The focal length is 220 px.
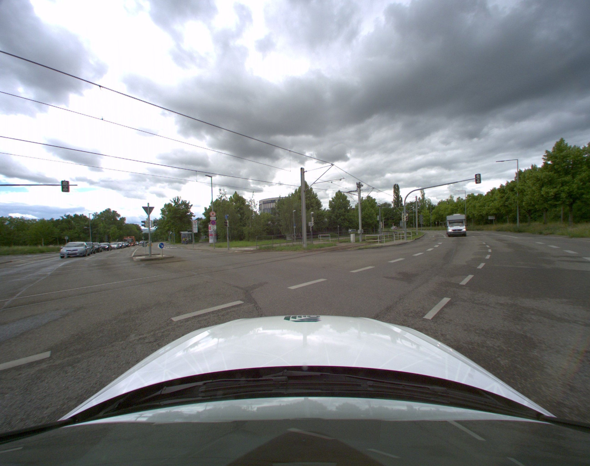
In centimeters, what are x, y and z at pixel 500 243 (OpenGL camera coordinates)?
(1518, -86, -1667)

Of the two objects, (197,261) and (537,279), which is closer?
(537,279)

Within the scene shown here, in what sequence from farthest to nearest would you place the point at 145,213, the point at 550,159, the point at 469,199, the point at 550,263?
the point at 469,199, the point at 550,159, the point at 145,213, the point at 550,263

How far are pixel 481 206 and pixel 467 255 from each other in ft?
182

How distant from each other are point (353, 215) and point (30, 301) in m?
50.6

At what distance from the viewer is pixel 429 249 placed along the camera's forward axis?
14.8 metres

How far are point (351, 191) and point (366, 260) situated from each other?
21.9m

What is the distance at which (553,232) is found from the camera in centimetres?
2284

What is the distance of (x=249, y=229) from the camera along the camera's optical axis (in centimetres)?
3557

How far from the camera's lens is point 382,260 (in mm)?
10717

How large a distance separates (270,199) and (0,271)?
191 feet

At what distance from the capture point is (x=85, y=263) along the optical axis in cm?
1475

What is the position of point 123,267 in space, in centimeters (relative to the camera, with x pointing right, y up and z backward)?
(-972, -199, -1225)

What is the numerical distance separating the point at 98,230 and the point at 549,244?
7199 centimetres

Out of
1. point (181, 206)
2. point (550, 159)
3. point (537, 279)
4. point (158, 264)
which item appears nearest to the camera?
point (537, 279)

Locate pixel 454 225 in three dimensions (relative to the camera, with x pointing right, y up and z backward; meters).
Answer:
(20.64, 0.80, -29.37)

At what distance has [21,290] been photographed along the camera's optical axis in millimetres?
7385

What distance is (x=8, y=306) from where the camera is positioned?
18.0 feet

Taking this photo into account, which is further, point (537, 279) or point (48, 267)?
point (48, 267)

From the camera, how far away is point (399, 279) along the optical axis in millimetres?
6896

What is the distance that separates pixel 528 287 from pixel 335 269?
5.50m

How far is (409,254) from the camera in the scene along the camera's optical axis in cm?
1290
